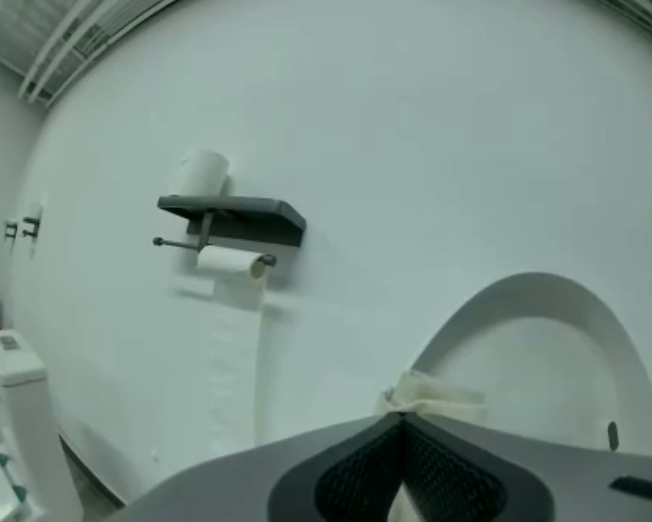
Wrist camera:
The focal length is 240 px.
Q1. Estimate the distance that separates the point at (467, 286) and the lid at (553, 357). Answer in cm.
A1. about 18.2 centimeters

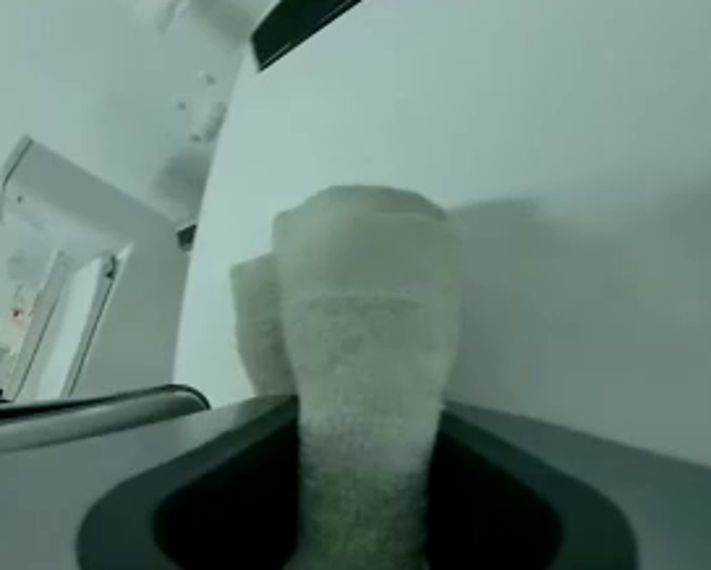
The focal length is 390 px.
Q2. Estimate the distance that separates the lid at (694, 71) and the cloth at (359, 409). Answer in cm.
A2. about 13.1 centimeters

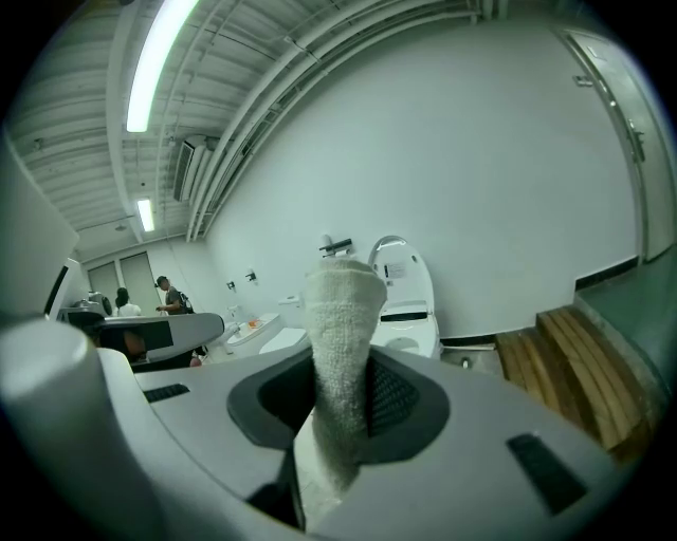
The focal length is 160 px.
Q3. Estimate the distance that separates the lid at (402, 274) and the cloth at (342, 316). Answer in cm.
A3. about 99.3 centimeters

